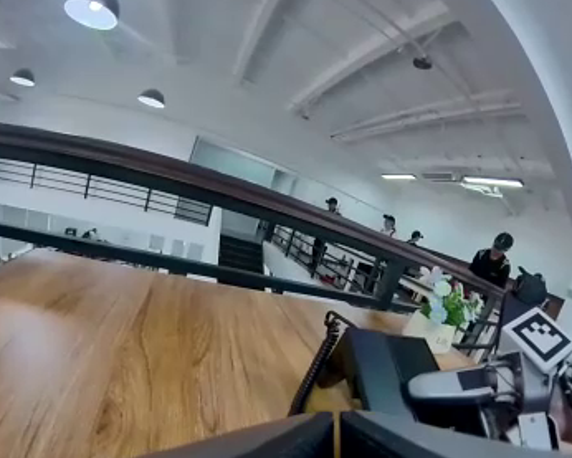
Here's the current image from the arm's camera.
depth of the phone near column 392, row 366
In meters, please.
Approximately 0.22 metres.
how far away is the spot at pixel column 521, row 83 from the camera in this shot
In meters, please.
About 1.04 metres from the camera.
Which is the far one, the spot at pixel column 192, row 141 or the spot at pixel column 519, row 199?
the spot at pixel column 192, row 141
The spot at pixel column 483, row 131 and the spot at pixel column 257, row 76: which is further from the camera?
The spot at pixel column 257, row 76 lies farther out.
Need to know the nearer one: the spot at pixel column 435, row 229 or the spot at pixel column 243, row 143.
The spot at pixel column 435, row 229 sits closer.
